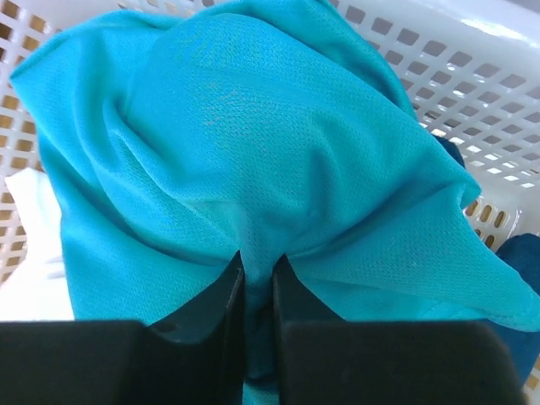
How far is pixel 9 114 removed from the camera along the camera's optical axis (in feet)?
0.604

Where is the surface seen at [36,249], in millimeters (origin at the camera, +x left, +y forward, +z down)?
(127, 195, 26)

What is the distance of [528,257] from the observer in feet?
0.615

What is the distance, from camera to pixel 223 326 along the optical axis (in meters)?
0.074

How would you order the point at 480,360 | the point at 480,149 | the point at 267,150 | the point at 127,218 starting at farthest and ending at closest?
the point at 480,149, the point at 127,218, the point at 267,150, the point at 480,360

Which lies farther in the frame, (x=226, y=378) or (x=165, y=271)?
(x=165, y=271)

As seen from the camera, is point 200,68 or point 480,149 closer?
point 200,68

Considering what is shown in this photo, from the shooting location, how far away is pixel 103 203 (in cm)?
15.1

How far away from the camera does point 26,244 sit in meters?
0.220

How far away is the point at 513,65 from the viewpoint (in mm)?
119

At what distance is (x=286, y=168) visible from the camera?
121mm

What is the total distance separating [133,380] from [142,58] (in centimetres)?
14.2

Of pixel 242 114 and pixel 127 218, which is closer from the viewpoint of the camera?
pixel 242 114

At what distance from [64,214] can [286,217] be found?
0.097 metres

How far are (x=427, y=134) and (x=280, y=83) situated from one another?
5.5 centimetres

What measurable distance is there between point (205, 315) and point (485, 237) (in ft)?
0.637

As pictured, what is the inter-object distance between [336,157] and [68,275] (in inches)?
4.58

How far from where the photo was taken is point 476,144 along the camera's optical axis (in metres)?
0.178

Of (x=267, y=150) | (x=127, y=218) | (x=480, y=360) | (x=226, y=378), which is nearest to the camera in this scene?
(x=480, y=360)

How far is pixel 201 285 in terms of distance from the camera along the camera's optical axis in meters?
0.132

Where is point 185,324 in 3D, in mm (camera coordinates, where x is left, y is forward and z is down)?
(18, 77, 26)

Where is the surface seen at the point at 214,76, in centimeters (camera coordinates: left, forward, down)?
(1.9, 12.7, -4.4)
